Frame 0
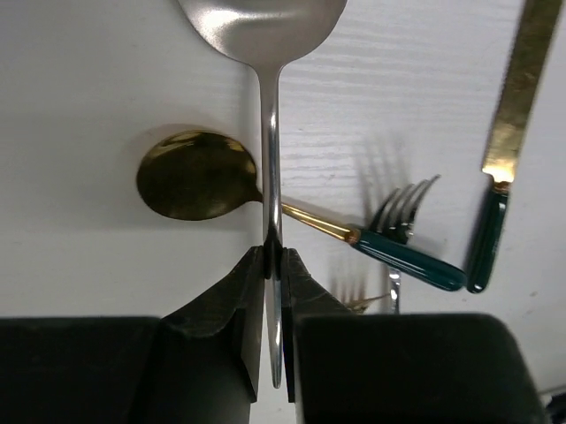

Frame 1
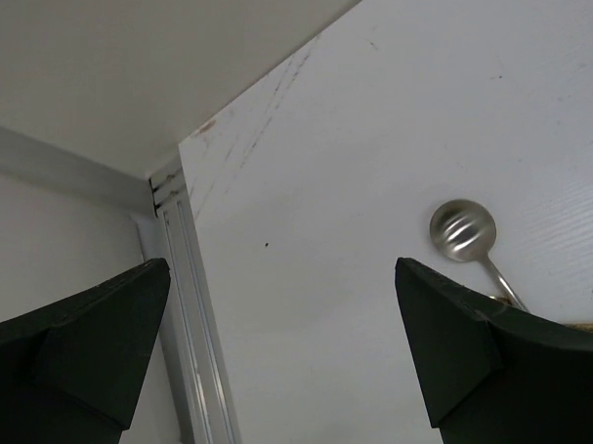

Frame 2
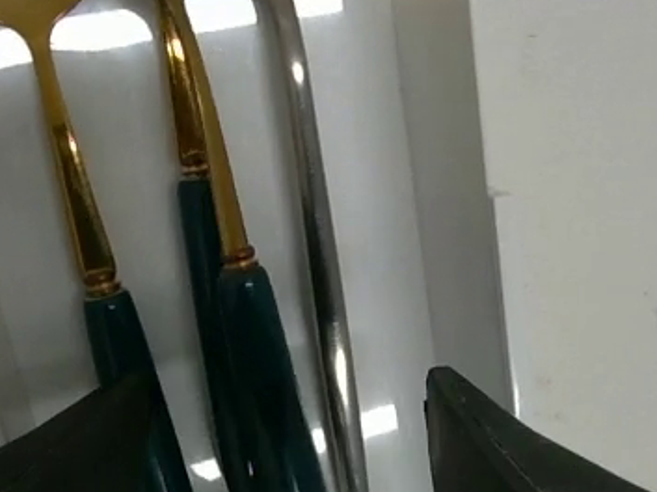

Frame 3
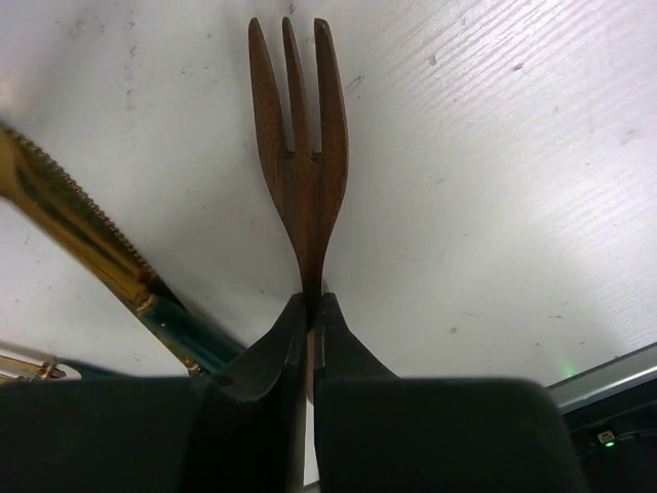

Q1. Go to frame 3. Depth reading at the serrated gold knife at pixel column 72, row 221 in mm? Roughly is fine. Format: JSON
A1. {"estimate_mm": 123}

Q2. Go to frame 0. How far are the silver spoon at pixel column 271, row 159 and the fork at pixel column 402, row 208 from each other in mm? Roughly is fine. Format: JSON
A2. {"estimate_mm": 76}

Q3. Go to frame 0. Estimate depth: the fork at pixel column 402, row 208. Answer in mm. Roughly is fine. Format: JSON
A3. {"estimate_mm": 171}

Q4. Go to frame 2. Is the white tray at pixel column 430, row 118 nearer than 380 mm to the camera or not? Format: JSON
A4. {"estimate": true}

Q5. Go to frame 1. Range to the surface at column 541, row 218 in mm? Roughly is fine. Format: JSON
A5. {"estimate_mm": 295}

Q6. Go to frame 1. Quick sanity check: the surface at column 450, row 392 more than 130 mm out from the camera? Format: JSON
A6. {"estimate": false}

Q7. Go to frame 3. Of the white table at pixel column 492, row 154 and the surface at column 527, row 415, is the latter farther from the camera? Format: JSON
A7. {"estimate": false}

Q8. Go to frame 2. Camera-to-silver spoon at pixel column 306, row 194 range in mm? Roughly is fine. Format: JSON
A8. {"estimate_mm": 173}

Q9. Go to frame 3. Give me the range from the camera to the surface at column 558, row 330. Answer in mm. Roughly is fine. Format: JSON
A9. {"estimate_mm": 172}

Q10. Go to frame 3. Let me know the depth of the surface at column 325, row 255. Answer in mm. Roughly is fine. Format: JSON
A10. {"estimate_mm": 139}

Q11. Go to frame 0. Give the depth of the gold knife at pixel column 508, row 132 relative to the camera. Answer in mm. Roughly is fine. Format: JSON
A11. {"estimate_mm": 161}

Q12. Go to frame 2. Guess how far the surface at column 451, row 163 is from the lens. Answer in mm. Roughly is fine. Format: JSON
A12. {"estimate_mm": 170}

